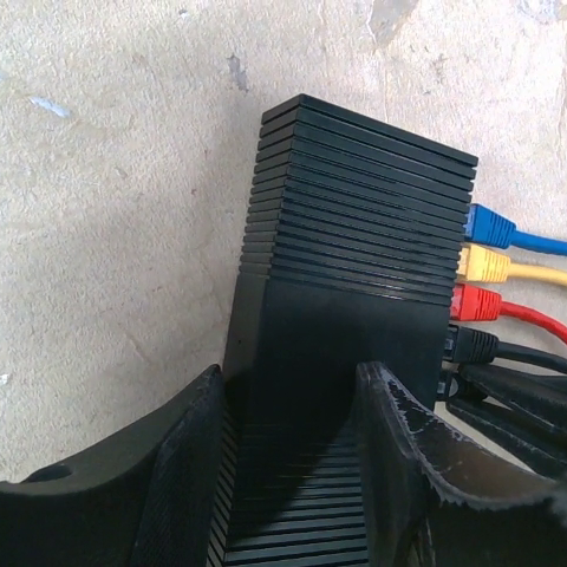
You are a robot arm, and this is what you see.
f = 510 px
A person stands in front of the camera, facing it. Which of their hands, left or right, is farther from the red plug at pixel 475,301? -> right
Which way should the wrist camera pan, left or right, to push the yellow plug at pixel 484,265 out of the image soonest? -> left
If the red plug at pixel 475,301 must end up exactly halfway across the photo, which way does it travel, left or right? -> left
